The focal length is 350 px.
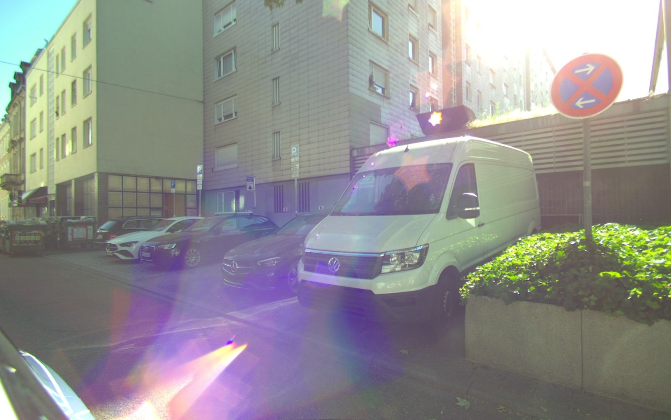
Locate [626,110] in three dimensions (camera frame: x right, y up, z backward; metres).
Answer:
(7.73, 2.49, -9.10)

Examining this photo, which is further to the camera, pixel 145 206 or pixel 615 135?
pixel 145 206

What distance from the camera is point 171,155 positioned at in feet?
69.5

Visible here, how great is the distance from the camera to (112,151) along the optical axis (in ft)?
61.6

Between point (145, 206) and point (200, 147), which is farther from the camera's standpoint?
point (200, 147)

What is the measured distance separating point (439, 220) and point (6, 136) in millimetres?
51799

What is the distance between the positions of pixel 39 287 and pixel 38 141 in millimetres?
26675

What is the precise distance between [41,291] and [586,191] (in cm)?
1418

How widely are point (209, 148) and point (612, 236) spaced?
21.4 m

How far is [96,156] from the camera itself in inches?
719

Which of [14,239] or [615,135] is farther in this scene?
[14,239]

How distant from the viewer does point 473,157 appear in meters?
5.02

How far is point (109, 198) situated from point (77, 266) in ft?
29.8

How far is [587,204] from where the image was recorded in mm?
10370

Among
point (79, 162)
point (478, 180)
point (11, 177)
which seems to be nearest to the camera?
point (478, 180)

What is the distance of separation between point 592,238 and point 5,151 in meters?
52.9

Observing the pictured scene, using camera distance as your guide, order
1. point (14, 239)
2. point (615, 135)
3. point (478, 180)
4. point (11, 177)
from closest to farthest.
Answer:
point (478, 180) < point (615, 135) < point (14, 239) < point (11, 177)

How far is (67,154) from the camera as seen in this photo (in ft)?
71.7

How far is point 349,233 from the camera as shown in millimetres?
4222

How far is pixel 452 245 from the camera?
4.20m

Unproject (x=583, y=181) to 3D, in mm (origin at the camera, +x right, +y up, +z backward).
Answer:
(7573, 785, -10421)

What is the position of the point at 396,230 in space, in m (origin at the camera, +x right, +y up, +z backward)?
(0.75, -0.24, -3.95)

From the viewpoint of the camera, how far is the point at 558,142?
10136 mm
